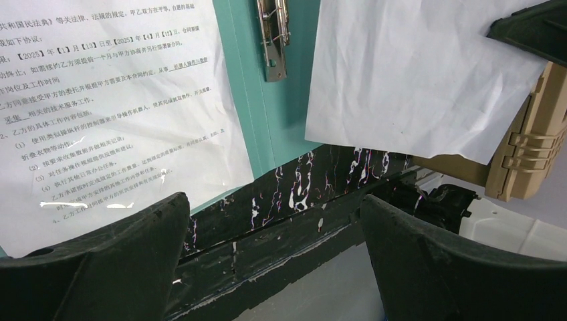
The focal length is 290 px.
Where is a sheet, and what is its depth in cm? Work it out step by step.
Location: (422, 86)
Opposite edges: (314, 59), (533, 84)
Size in pixels = √((533 − 314)² + (84 − 59)²) = 220 px
Physical size ≈ 20.2 cm
Distance from the camera = focal length × physical size ÷ size in pixels = 290 × 20.2 ÷ 220 = 26.6 cm
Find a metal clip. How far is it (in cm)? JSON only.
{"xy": [272, 57], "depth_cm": 30.3}
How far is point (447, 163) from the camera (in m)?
0.561
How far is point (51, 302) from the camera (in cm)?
6.0
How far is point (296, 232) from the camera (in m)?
0.432
